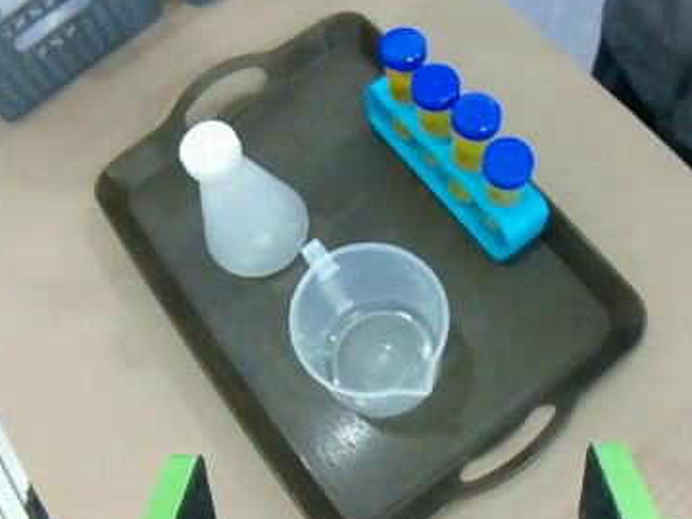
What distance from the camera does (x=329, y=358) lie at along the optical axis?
51.0 cm

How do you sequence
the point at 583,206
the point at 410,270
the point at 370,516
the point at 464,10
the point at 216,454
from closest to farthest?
the point at 410,270 < the point at 370,516 < the point at 216,454 < the point at 583,206 < the point at 464,10

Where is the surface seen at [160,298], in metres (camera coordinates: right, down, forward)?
(-0.143, 0.030, 0.523)

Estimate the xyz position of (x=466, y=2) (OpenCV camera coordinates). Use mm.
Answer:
(113, -248, 636)

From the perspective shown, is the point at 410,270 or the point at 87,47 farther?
the point at 87,47

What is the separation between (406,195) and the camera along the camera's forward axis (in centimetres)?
56.1

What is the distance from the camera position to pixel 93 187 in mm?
573

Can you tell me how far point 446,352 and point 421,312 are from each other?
1.98 inches

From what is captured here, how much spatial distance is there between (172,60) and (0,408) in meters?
0.363

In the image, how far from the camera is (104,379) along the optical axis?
543 mm

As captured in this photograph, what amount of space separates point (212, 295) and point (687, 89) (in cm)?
47.5

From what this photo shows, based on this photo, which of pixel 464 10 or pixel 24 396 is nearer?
pixel 24 396

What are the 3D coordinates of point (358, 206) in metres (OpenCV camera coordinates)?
(0.010, -0.043, 0.563)

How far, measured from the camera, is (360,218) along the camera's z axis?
55.9 cm

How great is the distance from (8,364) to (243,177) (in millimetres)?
288

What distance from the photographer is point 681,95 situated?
61.3 cm

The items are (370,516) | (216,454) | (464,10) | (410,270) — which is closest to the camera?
(410,270)

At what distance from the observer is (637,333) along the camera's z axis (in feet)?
1.554

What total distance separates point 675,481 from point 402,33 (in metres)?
0.383

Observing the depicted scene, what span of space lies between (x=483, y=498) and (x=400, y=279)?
6.75 inches

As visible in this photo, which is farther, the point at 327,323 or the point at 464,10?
the point at 464,10

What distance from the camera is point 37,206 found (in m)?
0.614

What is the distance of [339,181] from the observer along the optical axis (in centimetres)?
57.3
